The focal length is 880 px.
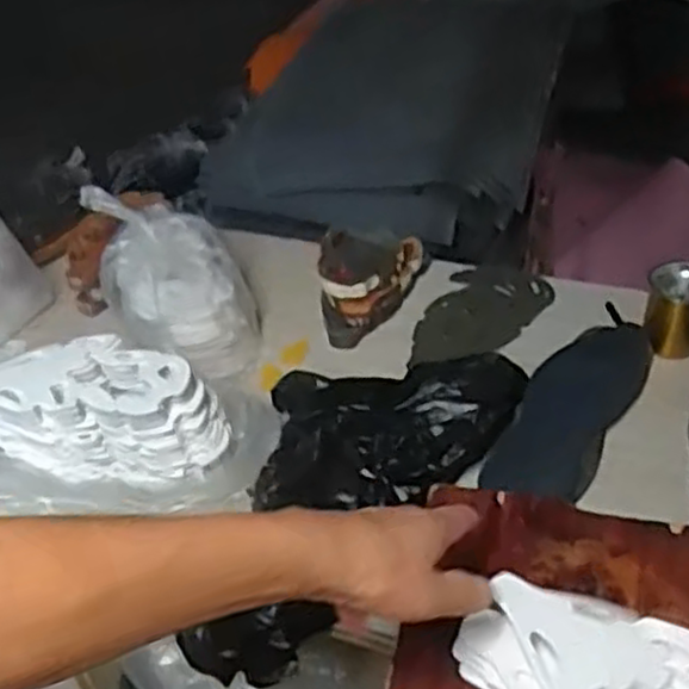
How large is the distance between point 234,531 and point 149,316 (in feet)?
1.92

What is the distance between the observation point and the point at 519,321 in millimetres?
1109

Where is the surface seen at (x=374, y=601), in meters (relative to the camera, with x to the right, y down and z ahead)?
(0.017, 0.145, 0.496)

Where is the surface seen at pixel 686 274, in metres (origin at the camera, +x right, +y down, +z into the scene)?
(0.393, -0.080, 1.017)

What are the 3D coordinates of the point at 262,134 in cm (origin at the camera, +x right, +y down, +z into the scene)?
(-17.2, -44.4, 185.3)

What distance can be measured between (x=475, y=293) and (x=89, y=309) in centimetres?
51.7

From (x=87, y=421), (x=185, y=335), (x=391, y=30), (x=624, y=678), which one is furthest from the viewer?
(x=391, y=30)

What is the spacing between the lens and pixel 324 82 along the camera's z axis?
1.79 meters

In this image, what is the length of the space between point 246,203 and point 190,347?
878 millimetres

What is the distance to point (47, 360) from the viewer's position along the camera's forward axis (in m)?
0.90

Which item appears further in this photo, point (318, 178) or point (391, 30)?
point (391, 30)

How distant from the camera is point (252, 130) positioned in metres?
1.94

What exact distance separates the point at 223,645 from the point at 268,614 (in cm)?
4.7

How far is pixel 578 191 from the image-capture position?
2.26 metres

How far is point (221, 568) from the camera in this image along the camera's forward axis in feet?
1.49

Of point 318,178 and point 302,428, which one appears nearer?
point 302,428

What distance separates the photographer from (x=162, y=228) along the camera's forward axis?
42.30 inches

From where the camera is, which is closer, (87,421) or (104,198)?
(87,421)

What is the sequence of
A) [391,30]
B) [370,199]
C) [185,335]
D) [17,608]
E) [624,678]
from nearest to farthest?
[17,608] → [624,678] → [185,335] → [370,199] → [391,30]

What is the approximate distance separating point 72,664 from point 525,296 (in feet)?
2.77

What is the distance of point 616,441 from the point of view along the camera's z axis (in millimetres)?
954

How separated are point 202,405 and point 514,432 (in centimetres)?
33.2

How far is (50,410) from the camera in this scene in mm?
857
